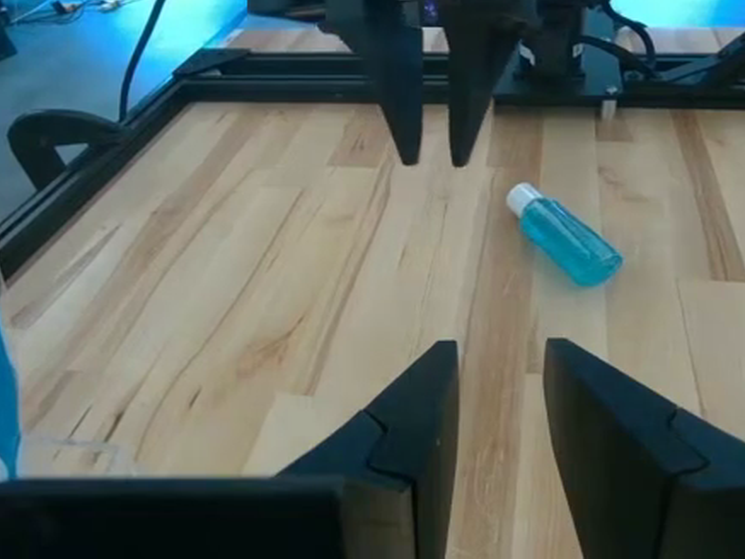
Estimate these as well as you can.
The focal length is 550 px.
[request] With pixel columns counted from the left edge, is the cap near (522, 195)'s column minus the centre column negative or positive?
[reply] Positive.
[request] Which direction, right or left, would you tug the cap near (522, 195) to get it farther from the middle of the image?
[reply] Right.
